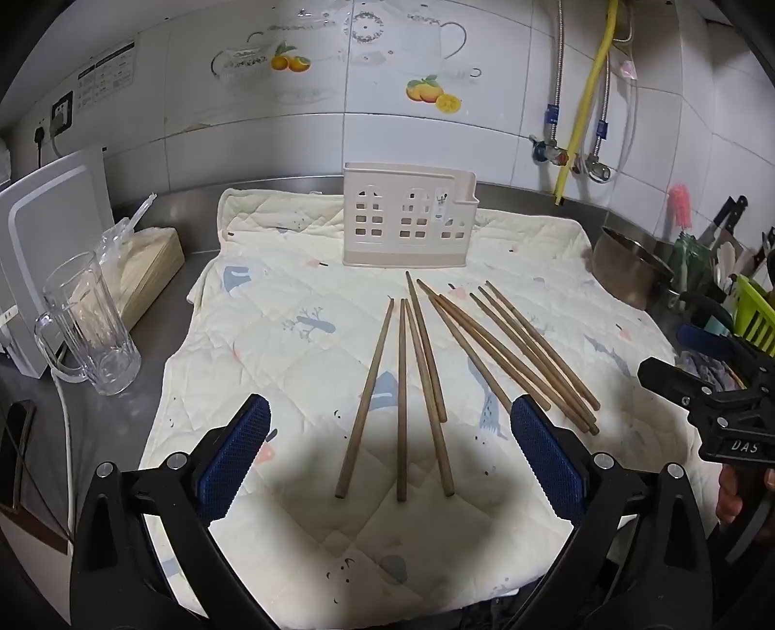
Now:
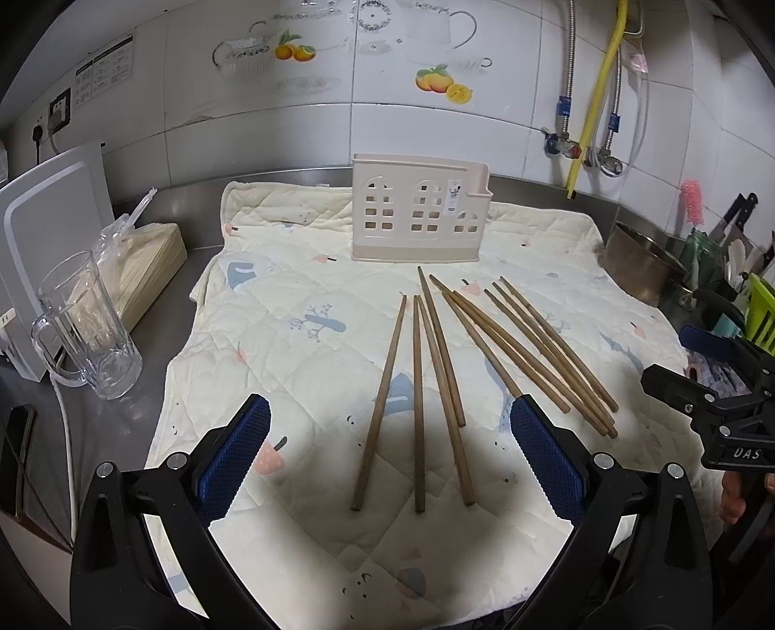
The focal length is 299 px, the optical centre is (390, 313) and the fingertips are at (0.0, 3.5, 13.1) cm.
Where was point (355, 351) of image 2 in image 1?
[344, 351]
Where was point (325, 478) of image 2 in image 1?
[312, 468]
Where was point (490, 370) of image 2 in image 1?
[473, 370]
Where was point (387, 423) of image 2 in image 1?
[372, 417]
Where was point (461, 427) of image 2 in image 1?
[442, 423]
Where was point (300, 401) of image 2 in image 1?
[291, 397]
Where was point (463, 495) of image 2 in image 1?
[443, 486]
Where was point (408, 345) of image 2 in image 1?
[394, 346]
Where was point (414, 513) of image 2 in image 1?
[396, 502]
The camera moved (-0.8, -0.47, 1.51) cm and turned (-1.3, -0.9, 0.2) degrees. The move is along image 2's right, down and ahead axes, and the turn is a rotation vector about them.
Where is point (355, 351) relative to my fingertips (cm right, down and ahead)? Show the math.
Match in image 1: (344, 351)
Lens distortion: small
With the camera's turn undone = (344, 351) rotated by (1.3, 0.9, -0.2) degrees = (349, 344)
Shift in y = 344 - 351 = -7 px, too small to triangulate
Depth by eye ≈ 27.7 cm
Right of the camera = (x - centre x) * depth / focal length = (355 - 390) * 27.7 / 299 = -3.2 cm
Down from the camera = (y - centre y) * depth / focal length = (351 - 313) * 27.7 / 299 = 3.5 cm
From the fingertips = (right, down, depth) - fingertips = (-3.2, 3.5, 27.7) - (0.0, 3.5, 13.1) = (-3.2, 0.0, 14.6) cm
Between the fingers? no
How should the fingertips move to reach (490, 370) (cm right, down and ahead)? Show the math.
Match in image 1: (473, 370)
Lens distortion: too large to triangulate
Depth by eye ≈ 26.5 cm
Right of the camera ≈ 9.4 cm
Down from the camera ≈ 5.4 cm
From the fingertips = (right, down, depth) - fingertips = (9.4, 5.4, 26.5) - (0.0, 3.5, 13.1) = (9.4, 1.9, 13.4) cm
Between the fingers? no
